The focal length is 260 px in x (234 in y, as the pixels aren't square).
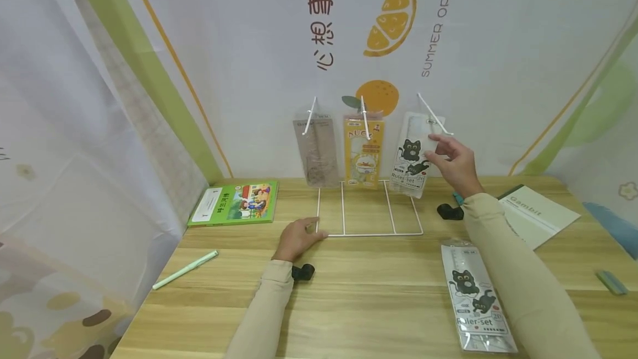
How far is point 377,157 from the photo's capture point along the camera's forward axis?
577 millimetres

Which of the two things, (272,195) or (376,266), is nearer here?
(376,266)

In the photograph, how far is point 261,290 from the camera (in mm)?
456

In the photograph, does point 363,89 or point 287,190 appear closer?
point 363,89

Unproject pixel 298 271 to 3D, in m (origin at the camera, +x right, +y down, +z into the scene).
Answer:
(-0.039, 0.201, 0.506)

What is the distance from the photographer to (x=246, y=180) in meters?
0.793

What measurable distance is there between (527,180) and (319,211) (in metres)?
0.584

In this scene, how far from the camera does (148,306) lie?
0.520m

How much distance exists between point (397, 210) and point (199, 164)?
549 mm

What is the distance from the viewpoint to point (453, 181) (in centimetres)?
48.1

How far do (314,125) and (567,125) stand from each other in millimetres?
570

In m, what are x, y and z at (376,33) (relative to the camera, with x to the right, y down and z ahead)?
(0.106, -0.298, 0.469)

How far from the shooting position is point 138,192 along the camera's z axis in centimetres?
54.1

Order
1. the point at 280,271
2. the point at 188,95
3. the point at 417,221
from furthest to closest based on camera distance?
the point at 417,221
the point at 188,95
the point at 280,271

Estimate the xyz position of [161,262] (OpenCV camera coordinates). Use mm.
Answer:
(-387, 227, 645)

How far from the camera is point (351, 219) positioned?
26.10 inches

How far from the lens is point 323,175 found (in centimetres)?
63.9

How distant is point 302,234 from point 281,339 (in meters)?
0.210

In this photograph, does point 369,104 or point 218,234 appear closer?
point 369,104

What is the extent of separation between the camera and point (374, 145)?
1.823 ft

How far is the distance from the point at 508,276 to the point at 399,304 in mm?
208

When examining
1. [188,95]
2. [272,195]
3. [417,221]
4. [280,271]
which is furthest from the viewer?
[272,195]

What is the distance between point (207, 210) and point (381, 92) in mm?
550
